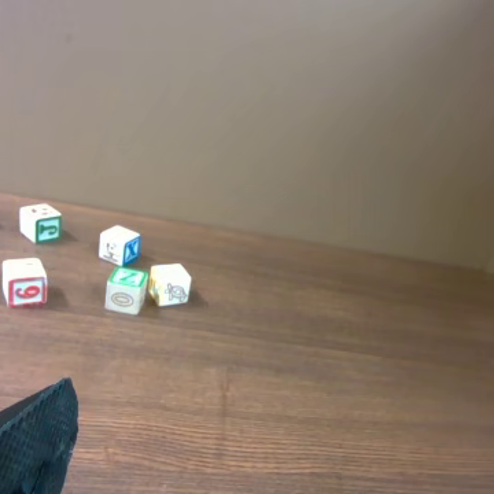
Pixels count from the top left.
Suppose the white cube at pixel (170, 279) moved straight down the image without any sideways drift. Would it end up in the left half of the frame? Answer: yes
Suppose the green-faced cube at pixel (128, 280) gets bumped rightward in the photo. Does that move it toward the centre? Answer: yes
